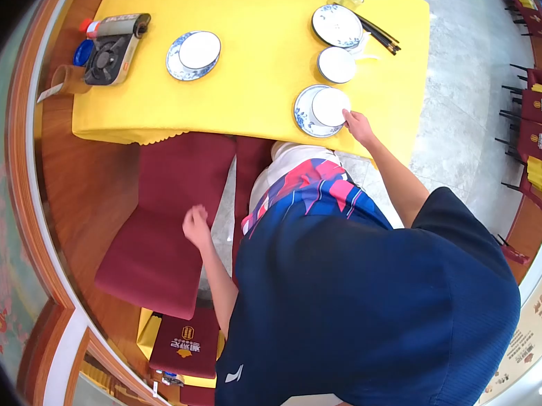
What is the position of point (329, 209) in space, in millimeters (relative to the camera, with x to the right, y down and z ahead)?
(103, 11, 365)

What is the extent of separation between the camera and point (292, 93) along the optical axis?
55.5 cm

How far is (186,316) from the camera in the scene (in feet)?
2.048

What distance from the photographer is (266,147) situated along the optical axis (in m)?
0.875

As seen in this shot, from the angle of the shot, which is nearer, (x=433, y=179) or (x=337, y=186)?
(x=337, y=186)

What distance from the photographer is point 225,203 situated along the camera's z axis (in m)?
1.505

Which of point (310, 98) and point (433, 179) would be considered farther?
point (433, 179)

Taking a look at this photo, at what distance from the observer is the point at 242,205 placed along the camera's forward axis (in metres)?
0.979

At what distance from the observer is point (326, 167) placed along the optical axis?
49.0cm

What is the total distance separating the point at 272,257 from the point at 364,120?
44.9 cm

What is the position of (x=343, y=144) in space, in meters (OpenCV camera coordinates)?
(0.227, -0.188, 0.631)

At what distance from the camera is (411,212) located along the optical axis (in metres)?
0.367

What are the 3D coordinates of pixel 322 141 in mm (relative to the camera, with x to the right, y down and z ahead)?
(156, -190, 620)

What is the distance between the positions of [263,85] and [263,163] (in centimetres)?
39.4

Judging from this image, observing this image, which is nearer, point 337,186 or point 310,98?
point 337,186

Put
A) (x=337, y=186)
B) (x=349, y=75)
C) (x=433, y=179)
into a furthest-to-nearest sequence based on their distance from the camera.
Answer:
(x=433, y=179), (x=349, y=75), (x=337, y=186)

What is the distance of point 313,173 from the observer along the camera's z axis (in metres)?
0.488

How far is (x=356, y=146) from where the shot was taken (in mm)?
645

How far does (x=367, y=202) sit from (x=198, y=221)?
1.418 ft

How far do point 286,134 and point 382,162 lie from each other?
0.285 meters

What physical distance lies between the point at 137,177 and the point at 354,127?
39.74 inches

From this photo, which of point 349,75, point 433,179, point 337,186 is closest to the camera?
point 337,186

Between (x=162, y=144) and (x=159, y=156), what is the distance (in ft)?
0.182
